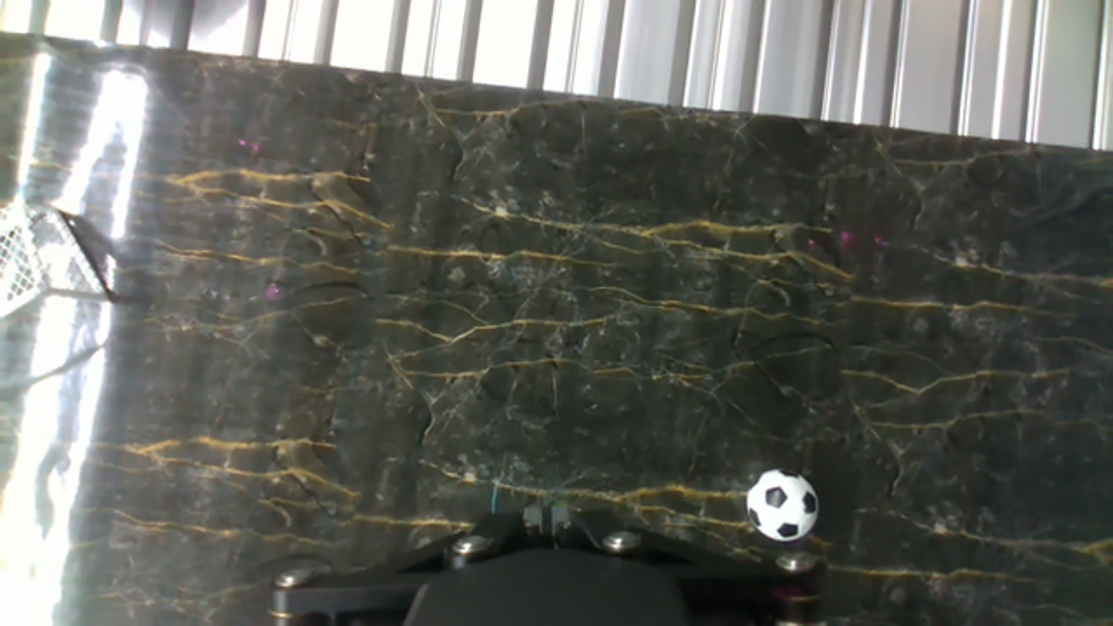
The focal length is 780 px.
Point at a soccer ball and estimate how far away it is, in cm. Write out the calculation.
Location: (783, 503)
Edge pixels: (759, 529), (807, 481)
Span in the image = √((807 - 759)² + (529 - 481)²) = 68 px
True span ≈ 3.5 cm
Distance = focal length · true span / span in the image = 780 · 3.5 / 68 = 40.1 cm
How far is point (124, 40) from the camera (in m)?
0.44
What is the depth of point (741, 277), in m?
0.44
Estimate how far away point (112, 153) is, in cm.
43.4
